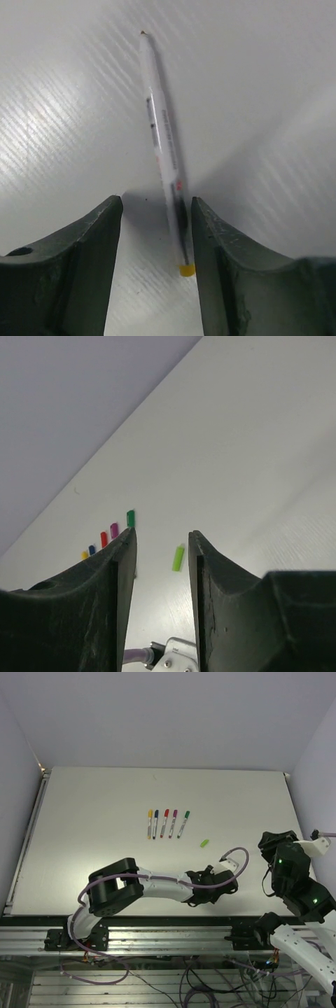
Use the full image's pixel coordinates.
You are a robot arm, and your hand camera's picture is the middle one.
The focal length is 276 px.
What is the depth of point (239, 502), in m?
0.432
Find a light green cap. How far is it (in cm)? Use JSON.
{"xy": [178, 557], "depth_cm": 46.2}
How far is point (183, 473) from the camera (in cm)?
52.3
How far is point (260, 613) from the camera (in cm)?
4.4
